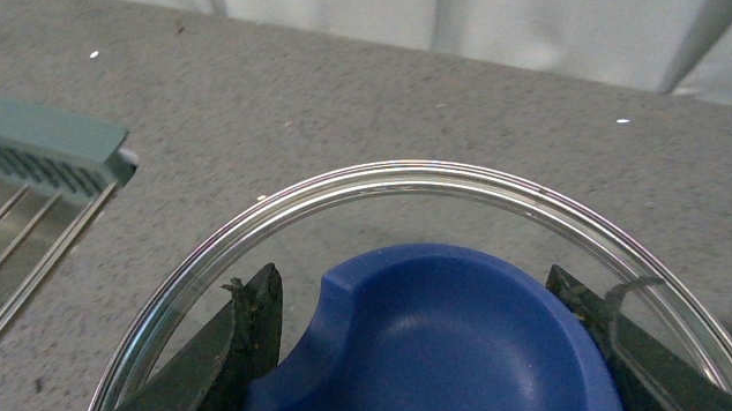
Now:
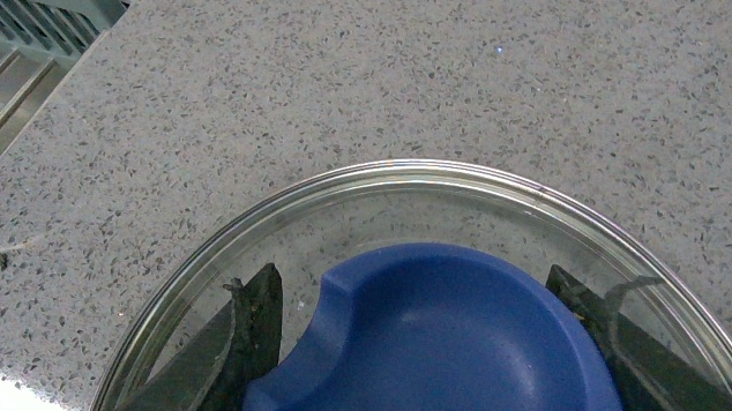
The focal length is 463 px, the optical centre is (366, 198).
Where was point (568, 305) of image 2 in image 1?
on the gripper
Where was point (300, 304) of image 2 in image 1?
hidden
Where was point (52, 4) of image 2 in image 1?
[73, 165]
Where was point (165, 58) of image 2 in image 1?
[165, 217]
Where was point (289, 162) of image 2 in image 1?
hidden
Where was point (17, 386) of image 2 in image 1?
out of view
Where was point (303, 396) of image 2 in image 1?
on the gripper
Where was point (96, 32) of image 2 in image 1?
[103, 182]
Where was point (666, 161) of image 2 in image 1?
hidden
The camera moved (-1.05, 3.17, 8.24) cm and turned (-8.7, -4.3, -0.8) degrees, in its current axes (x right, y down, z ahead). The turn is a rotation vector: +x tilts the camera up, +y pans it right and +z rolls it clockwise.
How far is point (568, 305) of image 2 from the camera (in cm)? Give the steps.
In image 1: it moves with the camera, so can't triangulate
Estimated depth ≈ 9.4 cm
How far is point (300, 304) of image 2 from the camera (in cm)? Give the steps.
In image 1: hidden, so can't triangulate
Estimated depth ≈ 15.5 cm
